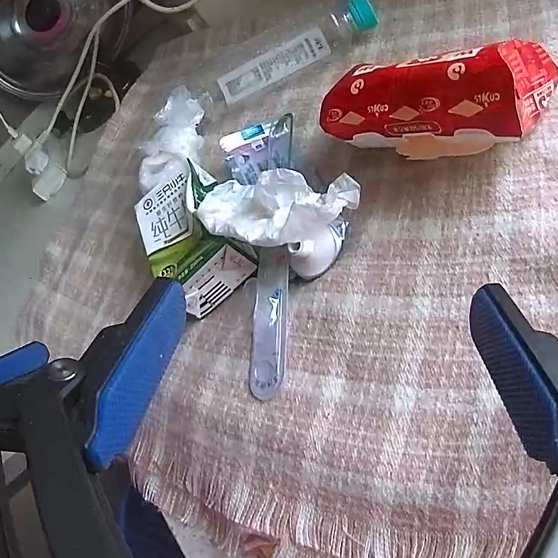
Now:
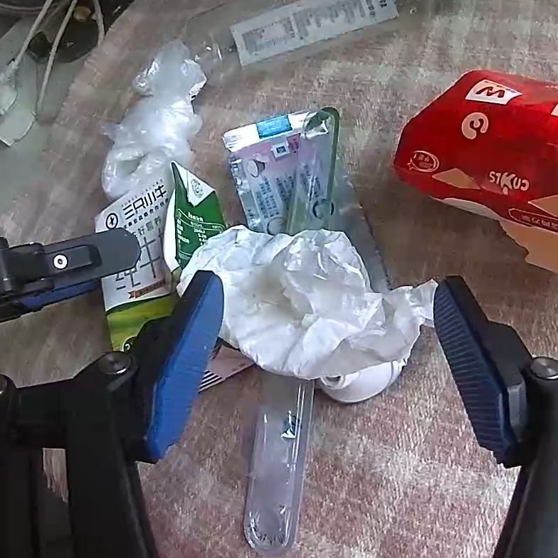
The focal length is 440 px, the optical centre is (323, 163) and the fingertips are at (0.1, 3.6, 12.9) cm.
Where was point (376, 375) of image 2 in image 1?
[324, 244]
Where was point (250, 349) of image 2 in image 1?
[243, 233]
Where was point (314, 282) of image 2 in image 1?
[277, 187]
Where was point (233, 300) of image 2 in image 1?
[232, 215]
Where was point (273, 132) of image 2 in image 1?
[252, 135]
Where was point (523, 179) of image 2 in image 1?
[384, 104]
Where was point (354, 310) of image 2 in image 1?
[303, 199]
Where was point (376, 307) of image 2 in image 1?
[317, 198]
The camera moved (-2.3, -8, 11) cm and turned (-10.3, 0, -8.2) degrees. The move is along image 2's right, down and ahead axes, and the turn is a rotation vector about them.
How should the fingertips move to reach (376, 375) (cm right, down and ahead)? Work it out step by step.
Match in image 1: (324, 244)
Lens distortion: too large to triangulate
Estimated depth ≈ 15.3 cm
Right of the camera ≈ 2.0 cm
Down from the camera ≈ 8.1 cm
From the fingertips = (right, down, depth) - fingertips = (2.0, 8.1, 15.3) - (0.1, 3.6, 12.9) = (1.9, 4.5, 2.4) cm
If I closed now, would that point be between the fingertips? no
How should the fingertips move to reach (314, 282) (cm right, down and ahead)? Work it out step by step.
Match in image 1: (277, 187)
Lens distortion: small
Without the rotation = (277, 187) rotated by (10.3, 0, 8.2) degrees = (279, 101)
Parallax in y = 101 - 282 = -181 px
Pixels from centre = 101 - 163 = -62 px
Depth = (focal length * move down - pixels from centre * move ahead) / parallax = (440 * (-8) - (-62) * 11) / (-181) = (-3520 - (-682)) / (-181) = -2838 / (-181) = 15.7 cm
Right of the camera = (x - centre x) * depth / focal length = (314 - 323) * 15.7 / 440 = -0.3 cm
Down from the camera = (y - centre y) * depth / focal length = (282 - 163) * 15.7 / 440 = 4.2 cm
From the fingertips = (right, down, depth) - fingertips = (-0.3, 4.2, 15.7) - (0.1, 3.6, 12.9) = (-0.4, 0.6, 2.8) cm
If I closed now, would that point be between the fingertips? no
